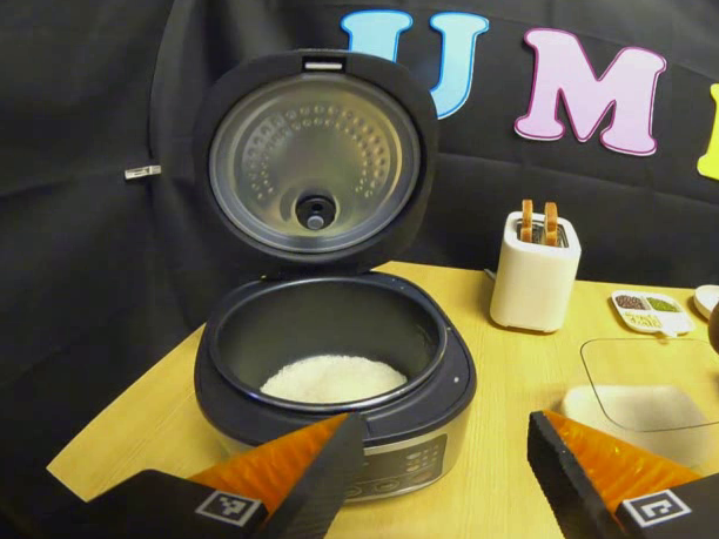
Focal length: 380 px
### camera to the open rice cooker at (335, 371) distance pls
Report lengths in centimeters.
41.0 cm

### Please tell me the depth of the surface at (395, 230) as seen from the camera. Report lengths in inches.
15.6 in

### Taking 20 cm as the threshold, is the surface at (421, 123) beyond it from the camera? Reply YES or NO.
YES

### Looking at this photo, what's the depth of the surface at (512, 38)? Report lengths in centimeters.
60.9 cm

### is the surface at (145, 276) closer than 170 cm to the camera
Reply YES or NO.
YES

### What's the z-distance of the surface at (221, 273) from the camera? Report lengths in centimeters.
94.7 cm

